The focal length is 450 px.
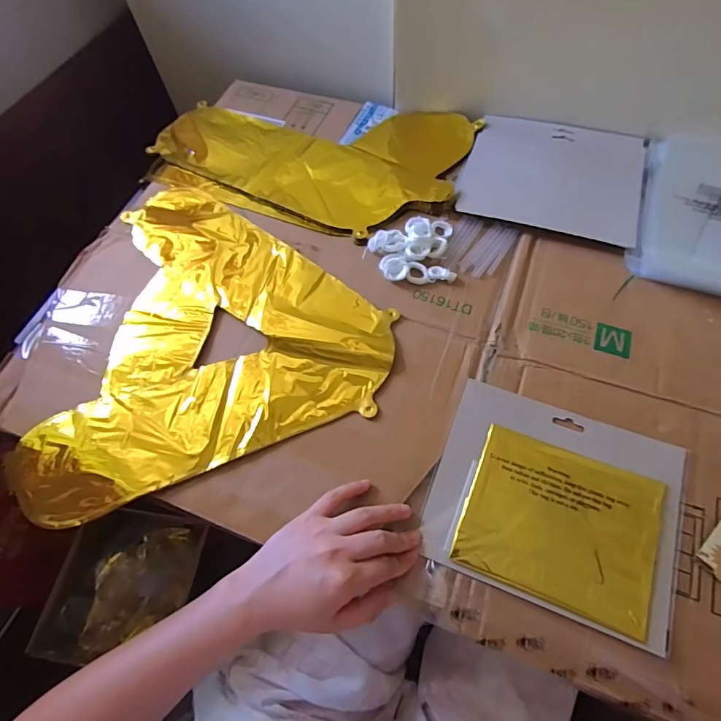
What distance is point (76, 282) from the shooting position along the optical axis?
0.53 meters

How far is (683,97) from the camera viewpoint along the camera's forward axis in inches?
21.90

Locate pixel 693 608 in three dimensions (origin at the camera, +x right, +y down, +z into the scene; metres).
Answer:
(0.257, 0.191, 0.345)

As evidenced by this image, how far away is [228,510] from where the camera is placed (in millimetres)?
398

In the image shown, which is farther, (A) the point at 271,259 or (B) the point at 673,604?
(A) the point at 271,259

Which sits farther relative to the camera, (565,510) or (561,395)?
(561,395)

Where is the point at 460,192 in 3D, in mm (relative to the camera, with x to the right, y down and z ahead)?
(120, -201, 533)

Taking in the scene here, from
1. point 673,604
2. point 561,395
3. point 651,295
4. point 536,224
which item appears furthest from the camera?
point 536,224

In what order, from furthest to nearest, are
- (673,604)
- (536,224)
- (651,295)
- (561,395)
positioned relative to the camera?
(536,224) > (651,295) > (561,395) > (673,604)

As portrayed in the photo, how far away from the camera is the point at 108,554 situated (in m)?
0.86

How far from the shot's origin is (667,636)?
0.33m

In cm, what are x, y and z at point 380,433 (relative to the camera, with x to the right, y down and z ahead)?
(1.9, 6.8, 41.5)

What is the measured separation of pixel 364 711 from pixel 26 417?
45.3cm

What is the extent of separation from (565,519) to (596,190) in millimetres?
378

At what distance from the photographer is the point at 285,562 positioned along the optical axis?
1.117 ft

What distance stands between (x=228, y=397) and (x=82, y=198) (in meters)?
0.70

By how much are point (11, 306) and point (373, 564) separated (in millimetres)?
810

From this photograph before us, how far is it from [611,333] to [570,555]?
0.724ft

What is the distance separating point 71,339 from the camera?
1.619 ft

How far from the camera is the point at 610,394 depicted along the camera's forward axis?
420mm

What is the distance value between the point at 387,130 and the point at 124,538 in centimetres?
88.1

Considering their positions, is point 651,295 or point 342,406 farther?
point 651,295

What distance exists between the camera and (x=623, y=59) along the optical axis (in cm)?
55.9
